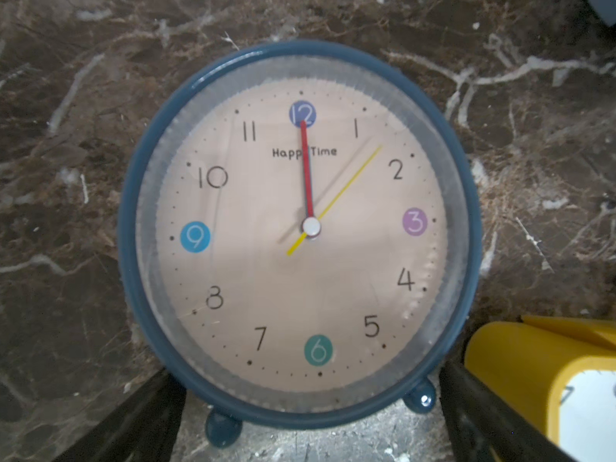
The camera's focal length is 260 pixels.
<question>Suppose you drive the end effector forward by 0.01m. Would you still come up short of the round blue clock?
Options: No | Yes</question>
<answer>Yes</answer>
<question>how far left-right is the round blue clock relative to the hand</question>
<answer>left: 0.004m</answer>
